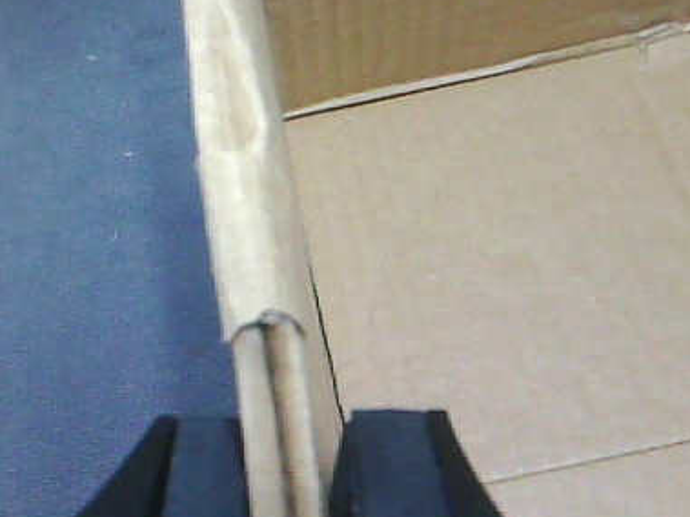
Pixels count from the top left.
Operator: Compared with the surface at x=625, y=310, is the surface at x=101, y=510 closer to the camera?
Robot: yes
Operator: Of the dent located at x=237, y=128 and the surface at x=394, y=168, which is a longer way from the camera?
Robot: surface at x=394, y=168
Operator: How far back from the lens is the surface at x=592, y=506 (cm)? Number only.
Robot: 26.9
Operator: If you stretched a string from the surface at x=625, y=310 straight to the dent located at x=237, y=128, how long would it be (cm)? Number only.
Robot: 22.2
Operator: Estimate depth: the surface at x=11, y=264. Answer in cm. Number only.
Robot: 58.5
Operator: Give me the range from the camera to the surface at x=243, y=232. Answer in cm. Number only.
Robot: 9.9
